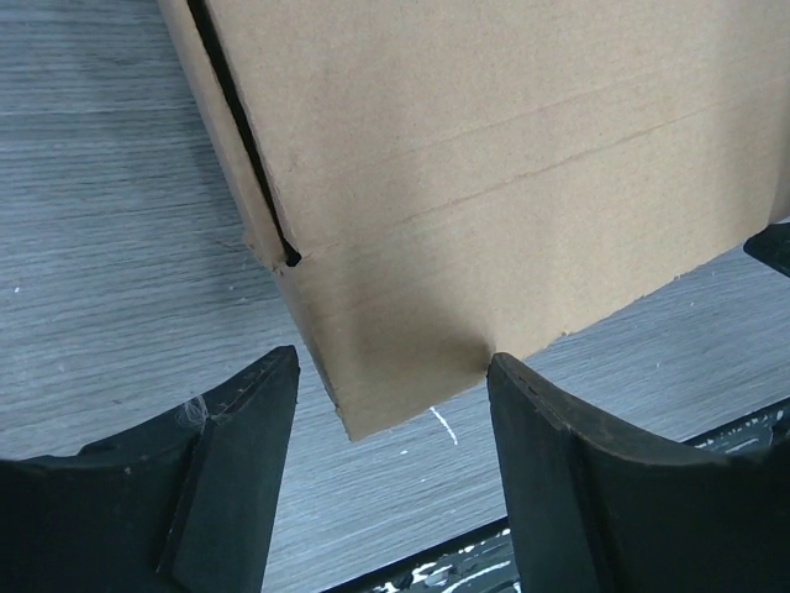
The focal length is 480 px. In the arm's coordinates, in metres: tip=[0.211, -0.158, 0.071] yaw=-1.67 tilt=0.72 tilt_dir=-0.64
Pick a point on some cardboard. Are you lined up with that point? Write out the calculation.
Cardboard: at (484, 173)
Where the gripper would land, going straight down: (388, 353)
Gap right in the image ≈ 0.027 m
Gap up in the image ≈ 0.054 m
Image right, in the arm's axes = (cos(yaw), sin(yaw)) = (cos(-1.67), sin(-1.67)) = (-0.099, -0.995)
Image up, in the arm's axes = (-sin(yaw), cos(yaw)) = (0.995, -0.099)
Move = gap right * image right + gap up * image up = 0.027 * (-0.099, -0.995) + 0.054 * (0.995, -0.099) = (0.051, -0.032) m
Target = tip + move = (0.211, -0.158) + (0.051, -0.032) = (0.262, -0.190) m
Length of the move = sqrt(0.051^2 + (-0.032)^2) = 0.060 m
Lined up (within 0.02 m)? 0.060 >= 0.02, so no
